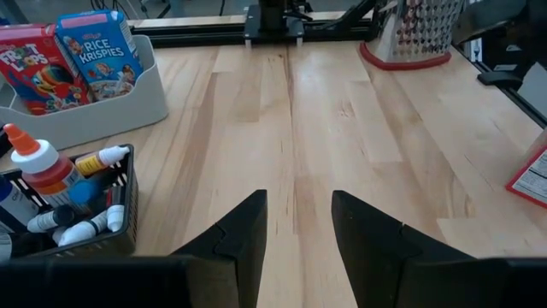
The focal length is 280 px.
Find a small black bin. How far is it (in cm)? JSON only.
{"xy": [120, 227], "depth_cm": 23.3}
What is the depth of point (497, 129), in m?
0.371
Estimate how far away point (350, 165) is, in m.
0.332
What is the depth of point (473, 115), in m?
0.394
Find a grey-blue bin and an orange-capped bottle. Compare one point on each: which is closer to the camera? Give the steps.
Grey-blue bin: pixel (128, 108), depth ~ 36.3 cm
Orange-capped bottle: pixel (38, 162), depth ~ 22.3 cm
Compare the depths: 22.3 < 36.3
Closer: orange-capped bottle
